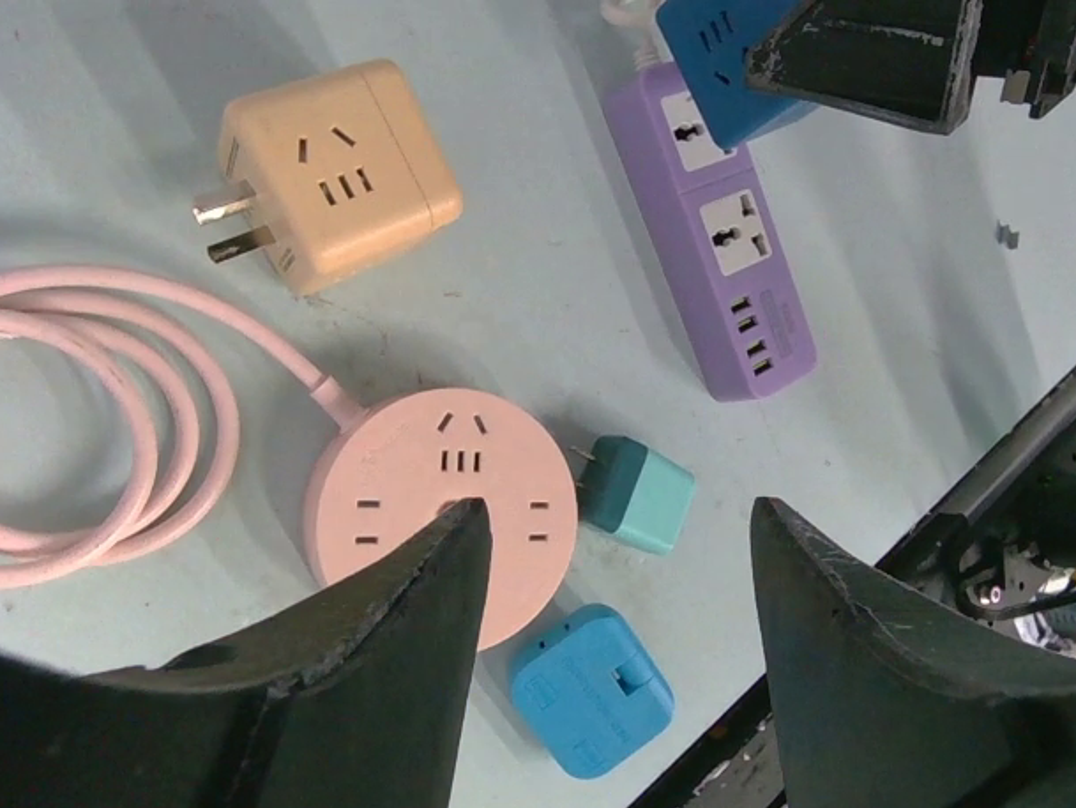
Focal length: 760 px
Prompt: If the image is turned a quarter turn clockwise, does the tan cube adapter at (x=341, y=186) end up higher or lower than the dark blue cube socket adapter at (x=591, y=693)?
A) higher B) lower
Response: A

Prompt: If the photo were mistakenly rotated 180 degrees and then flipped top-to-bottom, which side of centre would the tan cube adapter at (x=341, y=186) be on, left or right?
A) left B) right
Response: B

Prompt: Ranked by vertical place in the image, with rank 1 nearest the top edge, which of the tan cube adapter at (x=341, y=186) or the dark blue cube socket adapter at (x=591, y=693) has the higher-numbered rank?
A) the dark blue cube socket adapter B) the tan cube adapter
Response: A

